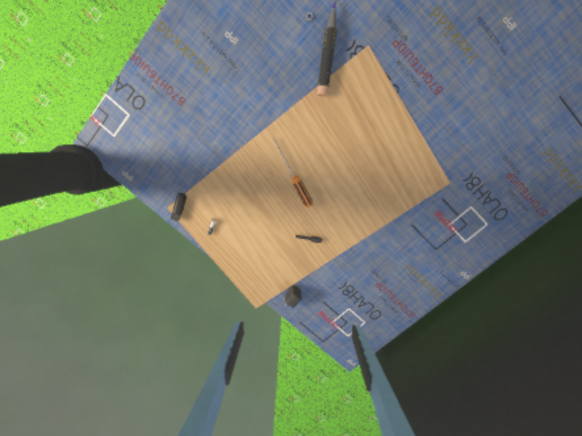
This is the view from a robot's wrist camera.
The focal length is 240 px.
So how far away from us is the plug located at (310, 238) in this picture?
A. 886 millimetres
B. 466 millimetres
C. 1684 millimetres
D. 3200 millimetres
Answer: B
Guess how far the spot at pixel (468, 36) is from the lens.
A. 379 millimetres
B. 1492 millimetres
C. 752 millimetres
Answer: A
In terms of depth, which comes first from the camera: the spot at pixel (159, 70) or the spot at pixel (428, 279)?
A. the spot at pixel (159, 70)
B. the spot at pixel (428, 279)
Answer: A
For this image, determine the depth of the spot at pixel (83, 37).
A. 1379 millimetres
B. 934 millimetres
C. 632 millimetres
Answer: B
How far is the plug located at (310, 238) located from the screwdriver located at (298, 184)?
A. 233 millimetres
B. 508 millimetres
C. 49 millimetres
D. 107 millimetres
Answer: D
Quick sanity check: the marker located at (327, 54) more than 900 millimetres out from the camera?
A. No
B. Yes
Answer: A
Give an estimate of the distance between the spot at pixel (159, 70) and the marker located at (327, 54).
A. 278 millimetres
B. 1197 millimetres
C. 577 millimetres
Answer: A
